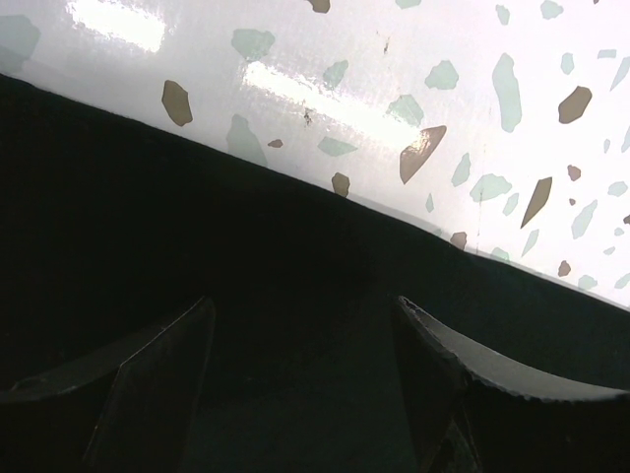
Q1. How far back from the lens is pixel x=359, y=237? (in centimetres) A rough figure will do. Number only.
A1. 16

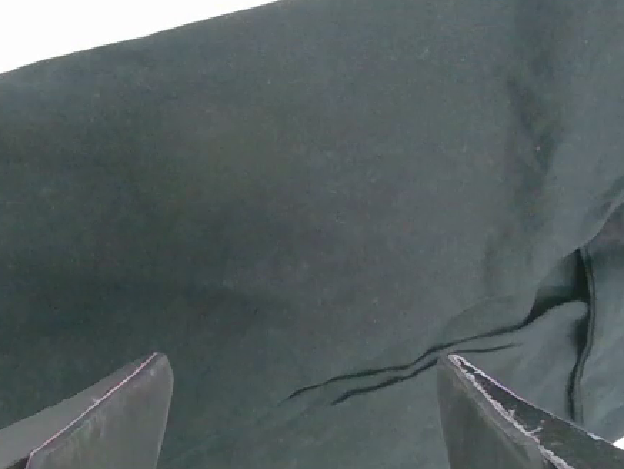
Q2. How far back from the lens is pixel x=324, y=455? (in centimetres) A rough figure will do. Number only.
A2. 22

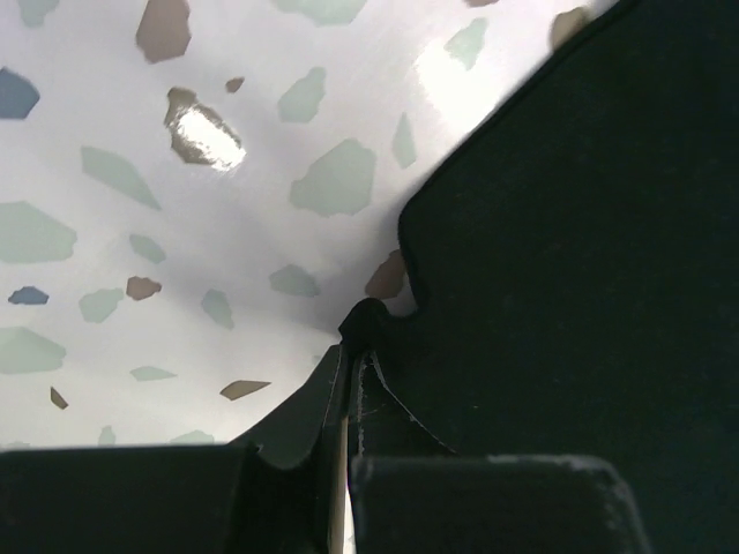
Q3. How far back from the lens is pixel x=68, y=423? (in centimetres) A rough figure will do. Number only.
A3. 17

